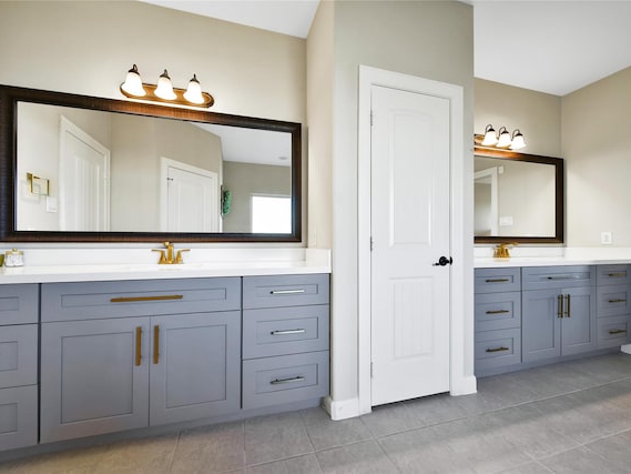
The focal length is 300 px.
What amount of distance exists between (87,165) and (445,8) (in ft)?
8.41

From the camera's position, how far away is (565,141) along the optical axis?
3405 mm

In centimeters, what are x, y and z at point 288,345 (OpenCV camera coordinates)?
(-16, 63, 176)

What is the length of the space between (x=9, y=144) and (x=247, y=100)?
148cm

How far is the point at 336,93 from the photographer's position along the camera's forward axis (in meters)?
1.80

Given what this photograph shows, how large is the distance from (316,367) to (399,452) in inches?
22.9

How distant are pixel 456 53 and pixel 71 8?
8.26 ft

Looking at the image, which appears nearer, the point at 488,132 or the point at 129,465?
the point at 129,465

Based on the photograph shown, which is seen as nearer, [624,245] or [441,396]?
[441,396]

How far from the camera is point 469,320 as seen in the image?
6.87 ft

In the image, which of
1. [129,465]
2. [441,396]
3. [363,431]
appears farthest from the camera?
[441,396]

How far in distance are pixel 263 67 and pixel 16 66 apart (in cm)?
152

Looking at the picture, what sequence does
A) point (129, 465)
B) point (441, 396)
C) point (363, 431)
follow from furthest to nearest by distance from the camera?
point (441, 396) → point (363, 431) → point (129, 465)

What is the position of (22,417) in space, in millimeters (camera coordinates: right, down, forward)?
(-1336, 825, 1345)

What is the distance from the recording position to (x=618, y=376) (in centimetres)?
237

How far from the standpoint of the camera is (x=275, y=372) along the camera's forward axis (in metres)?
1.74

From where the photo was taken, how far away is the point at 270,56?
2298 mm

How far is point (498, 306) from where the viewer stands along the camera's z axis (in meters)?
2.35

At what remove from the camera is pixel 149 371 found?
1.52 metres

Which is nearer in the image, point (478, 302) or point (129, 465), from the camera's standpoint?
point (129, 465)

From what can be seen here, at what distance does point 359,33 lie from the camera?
6.03 feet

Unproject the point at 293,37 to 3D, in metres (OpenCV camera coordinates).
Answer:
(-0.17, -1.55, 2.35)

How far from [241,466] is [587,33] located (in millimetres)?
3818
